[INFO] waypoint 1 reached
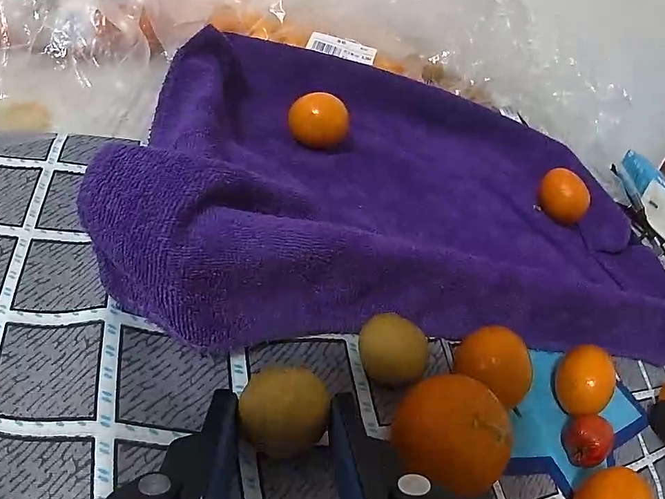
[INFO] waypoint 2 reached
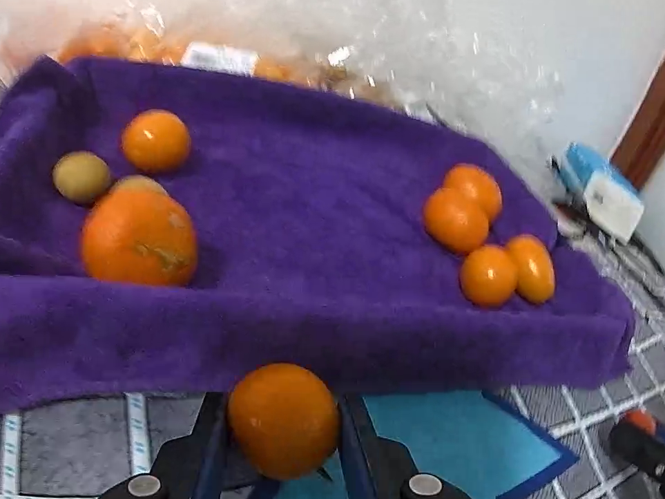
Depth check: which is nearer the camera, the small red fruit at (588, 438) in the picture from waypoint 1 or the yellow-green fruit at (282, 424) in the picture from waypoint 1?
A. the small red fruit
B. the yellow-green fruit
B
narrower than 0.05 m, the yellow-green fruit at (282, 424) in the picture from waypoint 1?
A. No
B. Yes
B
